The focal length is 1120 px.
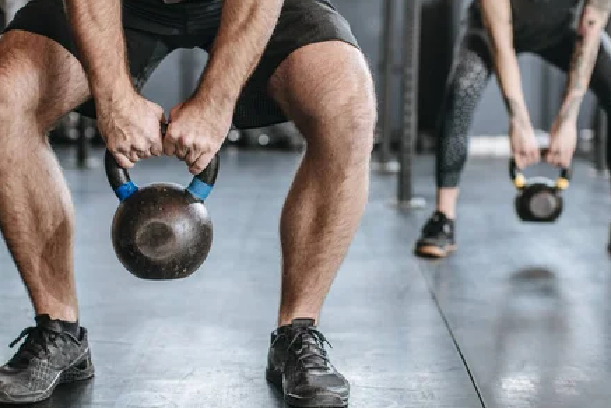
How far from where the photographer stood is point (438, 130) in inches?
123

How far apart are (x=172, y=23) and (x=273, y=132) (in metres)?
5.26

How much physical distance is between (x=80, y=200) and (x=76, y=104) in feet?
8.00

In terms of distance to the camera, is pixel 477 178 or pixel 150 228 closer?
pixel 150 228

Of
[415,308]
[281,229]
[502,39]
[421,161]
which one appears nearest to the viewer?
[281,229]

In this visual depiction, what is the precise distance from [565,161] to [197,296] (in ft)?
3.06

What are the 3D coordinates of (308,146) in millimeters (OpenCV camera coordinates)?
(4, -87, 1675)

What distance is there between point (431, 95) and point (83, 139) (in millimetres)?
2726

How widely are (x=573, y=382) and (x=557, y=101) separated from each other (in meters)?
5.66

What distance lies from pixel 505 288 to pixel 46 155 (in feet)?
4.06

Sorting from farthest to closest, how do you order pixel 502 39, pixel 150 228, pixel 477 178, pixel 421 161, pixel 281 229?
pixel 421 161, pixel 477 178, pixel 502 39, pixel 281 229, pixel 150 228

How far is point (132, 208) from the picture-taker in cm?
148

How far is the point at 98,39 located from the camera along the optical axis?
1508mm

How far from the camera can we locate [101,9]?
151 cm

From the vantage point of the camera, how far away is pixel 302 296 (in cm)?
172

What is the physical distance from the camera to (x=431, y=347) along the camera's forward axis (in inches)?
75.8

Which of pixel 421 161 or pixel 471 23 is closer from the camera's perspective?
pixel 471 23

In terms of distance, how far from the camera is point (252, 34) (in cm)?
153

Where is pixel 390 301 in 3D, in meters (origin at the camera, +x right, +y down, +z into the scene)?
(0.18, 0.20, 2.34)

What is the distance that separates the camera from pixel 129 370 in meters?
1.75

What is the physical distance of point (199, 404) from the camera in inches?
61.5

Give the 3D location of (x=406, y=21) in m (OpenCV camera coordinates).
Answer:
(0.36, -0.65, 3.99)
